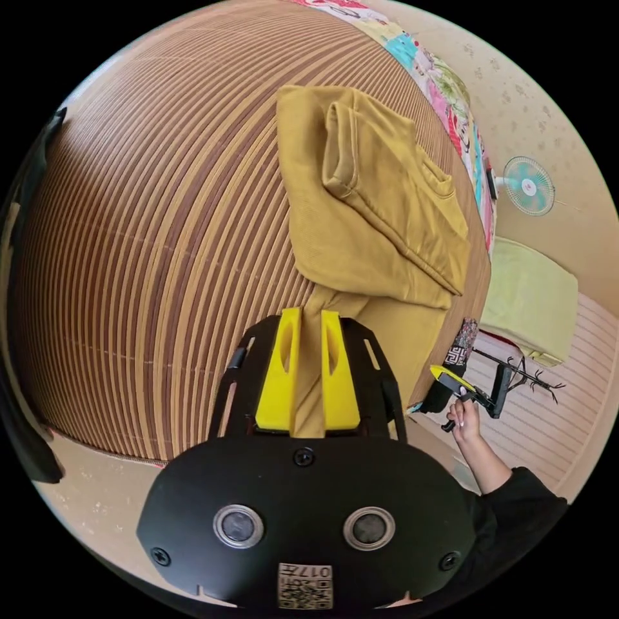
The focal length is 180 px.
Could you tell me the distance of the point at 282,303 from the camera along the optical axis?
19.1cm

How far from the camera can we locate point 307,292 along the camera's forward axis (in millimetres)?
202

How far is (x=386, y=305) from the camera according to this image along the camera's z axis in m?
0.30

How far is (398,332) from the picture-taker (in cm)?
35.2

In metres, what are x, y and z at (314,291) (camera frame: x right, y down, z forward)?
(0.002, -0.029, 0.205)

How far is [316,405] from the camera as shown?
0.879ft

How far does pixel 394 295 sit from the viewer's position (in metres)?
0.27

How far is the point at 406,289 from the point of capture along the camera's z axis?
294 millimetres

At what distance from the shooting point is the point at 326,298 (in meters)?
0.21

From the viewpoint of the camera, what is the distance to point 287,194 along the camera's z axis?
5.92 inches
